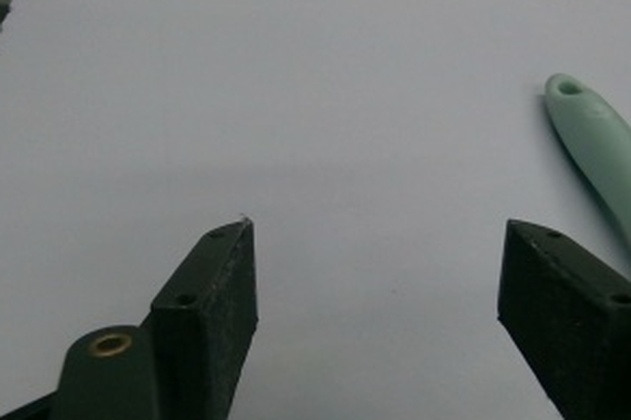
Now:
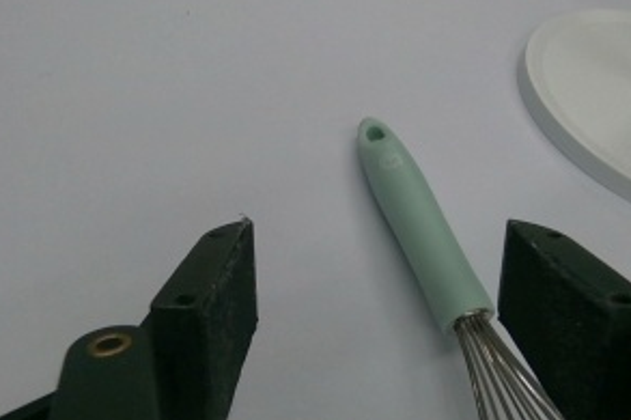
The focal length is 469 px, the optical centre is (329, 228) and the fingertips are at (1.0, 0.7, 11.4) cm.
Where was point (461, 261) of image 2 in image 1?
out of view
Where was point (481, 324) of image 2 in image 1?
out of view
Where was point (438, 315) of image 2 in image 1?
out of view
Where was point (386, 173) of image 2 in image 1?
[588, 122]
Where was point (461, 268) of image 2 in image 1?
out of view
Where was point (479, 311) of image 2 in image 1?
out of view
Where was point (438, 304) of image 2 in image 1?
out of view
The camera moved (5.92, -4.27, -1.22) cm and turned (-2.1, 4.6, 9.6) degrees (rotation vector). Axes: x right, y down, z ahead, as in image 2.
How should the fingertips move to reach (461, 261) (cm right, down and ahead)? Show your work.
In image 1: out of view, so can't triangulate
Estimated depth ≈ 18.4 cm
Right of the camera = (x - centre x) × depth / focal length = (461 - 329) × 18.4 / 469 = 5.2 cm
Down from the camera = (y - centre y) × depth / focal length = (261 - 228) × 18.4 / 469 = 1.3 cm
From the fingertips = (right, down, depth) - fingertips = (5.2, 1.3, 18.4) - (1.0, 0.7, 11.4) = (4.2, 0.6, 7.0) cm
Between the fingers? no
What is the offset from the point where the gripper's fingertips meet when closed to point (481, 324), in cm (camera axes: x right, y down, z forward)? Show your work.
In image 1: out of view, so can't triangulate
Estimated depth ≈ 17.1 cm
Right of the camera = (x - centre x) × depth / focal length = (481 - 329) × 17.1 / 469 = 5.5 cm
Down from the camera = (y - centre y) × depth / focal length = (324 - 228) × 17.1 / 469 = 3.5 cm
From the fingertips = (right, down, depth) - fingertips = (5.5, 3.5, 17.1) - (1.0, 0.7, 11.4) = (4.5, 2.8, 5.7) cm
Between the fingers? no
